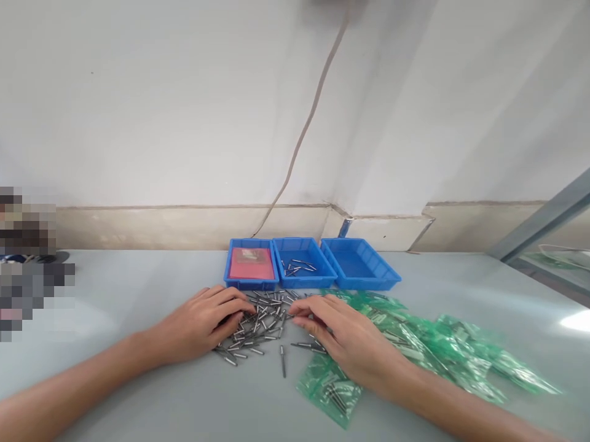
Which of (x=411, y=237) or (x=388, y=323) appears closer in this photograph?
(x=388, y=323)

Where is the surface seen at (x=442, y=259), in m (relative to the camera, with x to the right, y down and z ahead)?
(0.341, 0.124, 0.590)

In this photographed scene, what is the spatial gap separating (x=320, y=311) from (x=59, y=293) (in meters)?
0.48

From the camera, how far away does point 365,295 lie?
39.2cm

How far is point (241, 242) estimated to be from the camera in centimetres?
44.1

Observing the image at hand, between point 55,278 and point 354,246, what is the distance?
0.65 meters

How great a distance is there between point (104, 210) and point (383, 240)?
2.334 ft

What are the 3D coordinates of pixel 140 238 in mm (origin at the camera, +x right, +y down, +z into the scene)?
(-430, 68, 455)

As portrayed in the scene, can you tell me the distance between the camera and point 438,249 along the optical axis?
29.75 inches

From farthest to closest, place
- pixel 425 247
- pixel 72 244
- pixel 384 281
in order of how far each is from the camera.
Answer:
pixel 425 247 > pixel 72 244 > pixel 384 281

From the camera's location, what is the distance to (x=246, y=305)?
0.956ft

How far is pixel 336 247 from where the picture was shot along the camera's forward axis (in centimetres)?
49.7

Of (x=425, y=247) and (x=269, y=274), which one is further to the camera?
(x=425, y=247)

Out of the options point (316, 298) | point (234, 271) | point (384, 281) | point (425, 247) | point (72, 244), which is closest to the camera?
point (316, 298)

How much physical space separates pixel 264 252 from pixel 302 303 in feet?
0.54

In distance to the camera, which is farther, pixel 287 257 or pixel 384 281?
pixel 287 257

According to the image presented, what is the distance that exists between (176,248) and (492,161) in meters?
0.81

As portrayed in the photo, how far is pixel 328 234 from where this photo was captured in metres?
0.56

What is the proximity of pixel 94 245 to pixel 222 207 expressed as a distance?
0.43m

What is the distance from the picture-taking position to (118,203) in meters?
0.40

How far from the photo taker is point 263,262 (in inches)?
15.12

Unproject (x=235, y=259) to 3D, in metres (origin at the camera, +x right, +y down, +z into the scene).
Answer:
(-0.118, 0.102, 0.368)

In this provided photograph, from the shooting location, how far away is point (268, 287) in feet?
1.21
